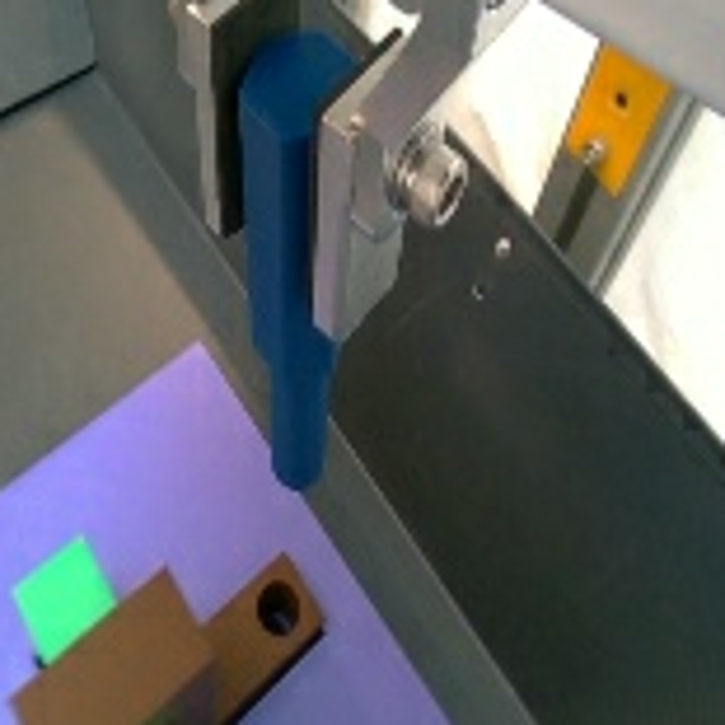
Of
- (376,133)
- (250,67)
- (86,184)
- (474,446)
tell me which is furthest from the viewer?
(86,184)

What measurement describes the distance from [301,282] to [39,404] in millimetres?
311

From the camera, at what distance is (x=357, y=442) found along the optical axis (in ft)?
1.393

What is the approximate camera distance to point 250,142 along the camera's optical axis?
5.14 inches

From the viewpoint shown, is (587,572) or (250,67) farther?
(587,572)

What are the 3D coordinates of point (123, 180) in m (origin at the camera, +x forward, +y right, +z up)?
(0.486, -0.163, 0.094)

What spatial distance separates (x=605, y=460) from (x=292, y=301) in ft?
0.705

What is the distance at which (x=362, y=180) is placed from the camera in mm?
115

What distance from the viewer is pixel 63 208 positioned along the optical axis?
0.467m

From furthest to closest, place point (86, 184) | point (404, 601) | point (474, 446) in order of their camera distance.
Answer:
point (86, 184) → point (404, 601) → point (474, 446)

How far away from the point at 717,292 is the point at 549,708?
172 mm

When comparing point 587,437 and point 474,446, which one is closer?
point 587,437

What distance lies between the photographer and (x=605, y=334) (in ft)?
1.030

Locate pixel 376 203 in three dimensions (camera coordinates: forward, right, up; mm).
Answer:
(115, 2, 18)

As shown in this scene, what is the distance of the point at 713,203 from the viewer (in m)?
0.364

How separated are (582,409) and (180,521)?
183 mm

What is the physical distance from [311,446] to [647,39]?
0.133m

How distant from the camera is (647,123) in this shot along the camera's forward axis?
0.322 m

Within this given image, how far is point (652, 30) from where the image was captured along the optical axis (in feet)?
0.228

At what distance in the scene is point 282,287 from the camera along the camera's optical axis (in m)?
0.146

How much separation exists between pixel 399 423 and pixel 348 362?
1.62 inches

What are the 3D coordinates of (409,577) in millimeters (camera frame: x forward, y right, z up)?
(401, 25, -88)

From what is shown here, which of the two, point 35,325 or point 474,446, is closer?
point 474,446
